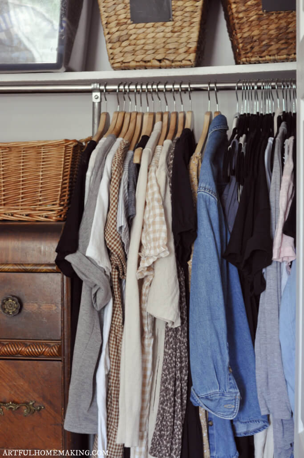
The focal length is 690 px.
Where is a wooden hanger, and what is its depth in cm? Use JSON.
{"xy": [145, 128], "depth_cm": 191.7}
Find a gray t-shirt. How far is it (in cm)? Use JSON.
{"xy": [87, 316], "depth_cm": 172.1}
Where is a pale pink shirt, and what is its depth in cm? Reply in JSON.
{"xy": [285, 203], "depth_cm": 162.4}
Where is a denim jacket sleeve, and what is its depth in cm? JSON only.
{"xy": [212, 291], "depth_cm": 162.3}
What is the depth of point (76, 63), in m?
2.01
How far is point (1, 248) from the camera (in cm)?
179.0
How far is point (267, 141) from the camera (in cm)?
171.7
